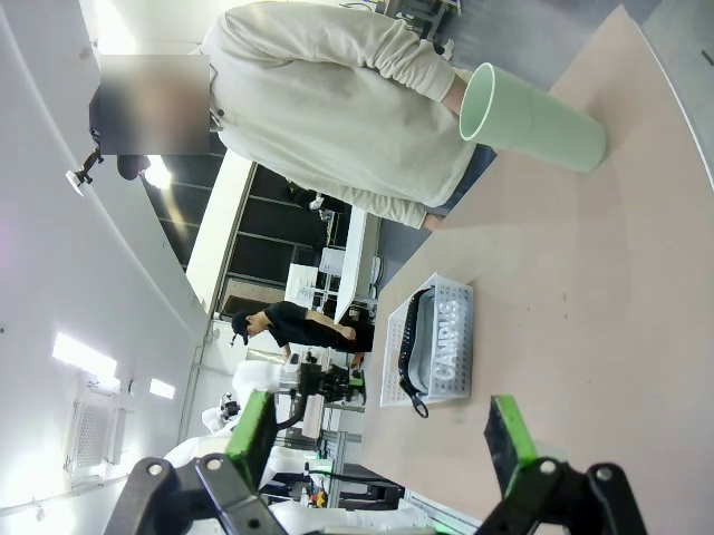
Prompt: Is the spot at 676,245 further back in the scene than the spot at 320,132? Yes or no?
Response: No

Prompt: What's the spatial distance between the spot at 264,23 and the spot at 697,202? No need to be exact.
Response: A straight line from the spot at 264,23 to the spot at 697,202 would be 72 cm long.

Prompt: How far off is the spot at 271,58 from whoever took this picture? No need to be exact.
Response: The spot at 271,58 is at a depth of 68 cm.

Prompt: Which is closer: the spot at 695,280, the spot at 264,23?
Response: For the spot at 695,280 versus the spot at 264,23, closer to the camera is the spot at 695,280.

